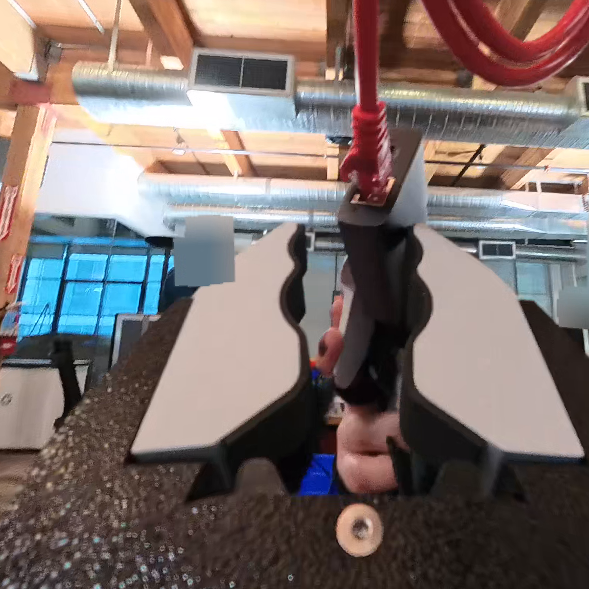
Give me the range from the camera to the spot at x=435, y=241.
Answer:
Depth: 10.9 centimeters.
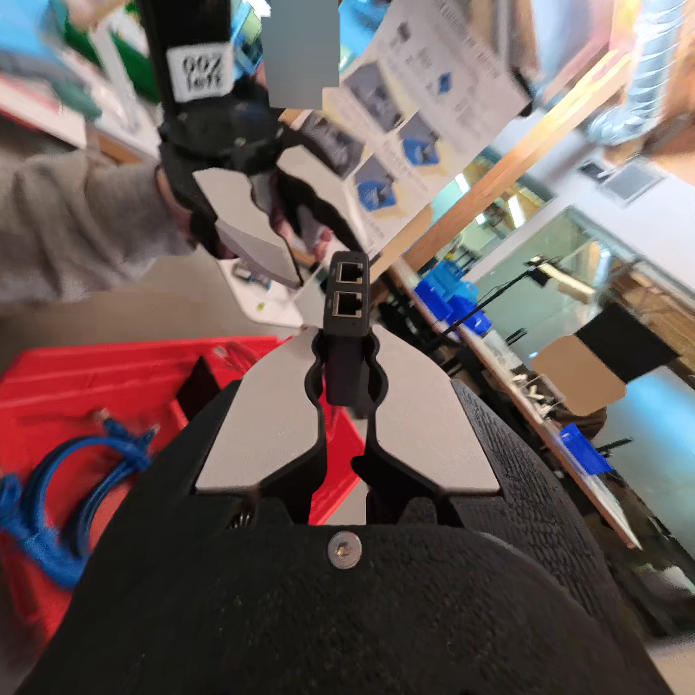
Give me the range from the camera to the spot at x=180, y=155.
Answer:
Depth: 17.4 centimeters.
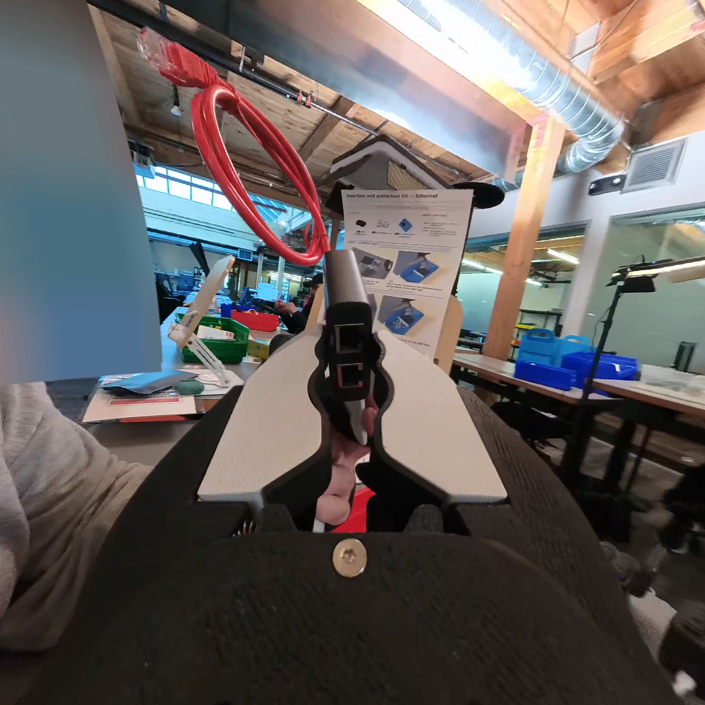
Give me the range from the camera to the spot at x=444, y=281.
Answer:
Depth: 61.1 centimeters.
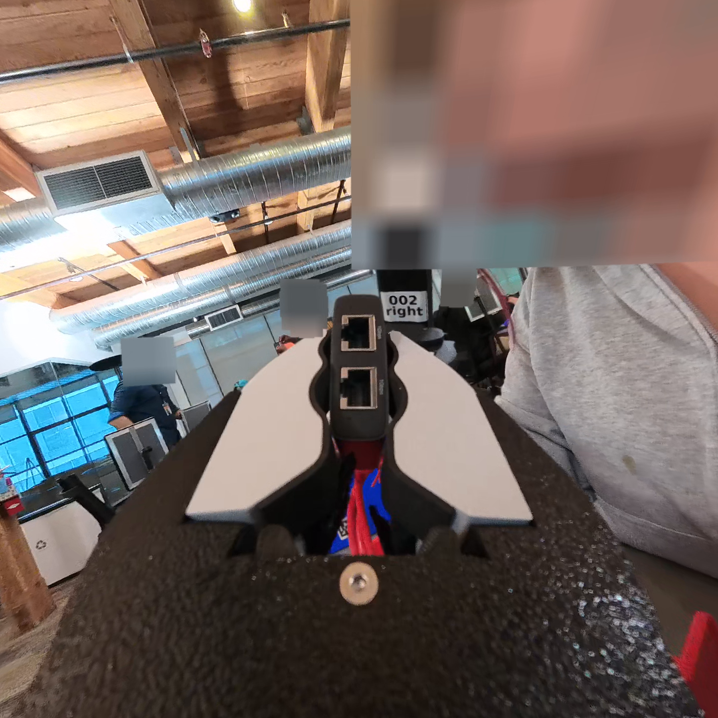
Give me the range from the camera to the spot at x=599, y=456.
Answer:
Depth: 28.2 centimeters.
